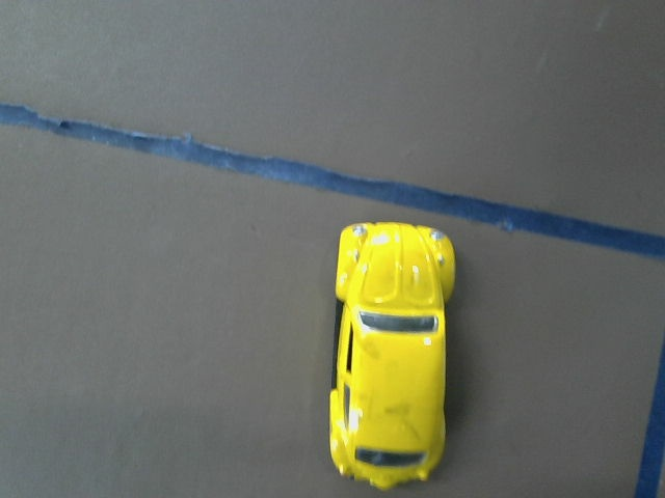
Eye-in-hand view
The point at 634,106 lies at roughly 213 millimeters from the camera.
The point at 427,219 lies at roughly 212 millimeters from the camera.
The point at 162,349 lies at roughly 210 millimeters from the camera.
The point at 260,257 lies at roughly 211 millimeters from the camera.
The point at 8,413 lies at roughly 209 millimeters from the camera.
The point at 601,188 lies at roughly 213 millimeters from the camera.
